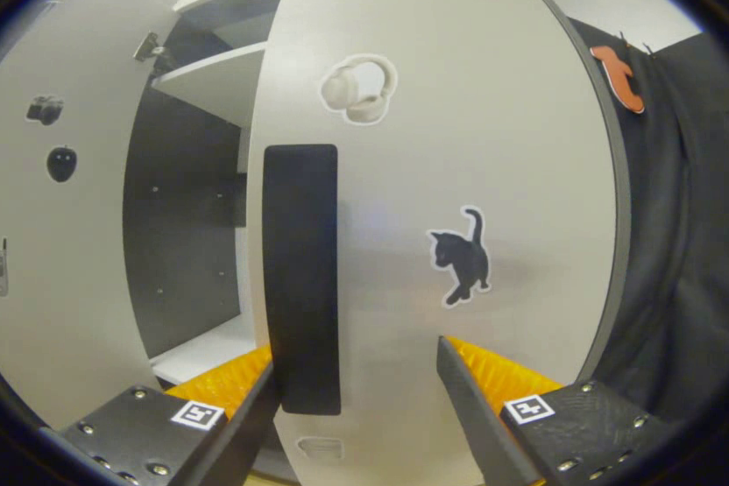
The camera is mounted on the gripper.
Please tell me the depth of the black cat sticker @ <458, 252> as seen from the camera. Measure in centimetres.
14.5 cm
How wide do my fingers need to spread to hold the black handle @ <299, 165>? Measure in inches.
1.2 in
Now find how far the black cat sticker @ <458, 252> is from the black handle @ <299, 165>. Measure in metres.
0.097 m
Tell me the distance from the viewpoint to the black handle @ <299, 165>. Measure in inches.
4.3 in
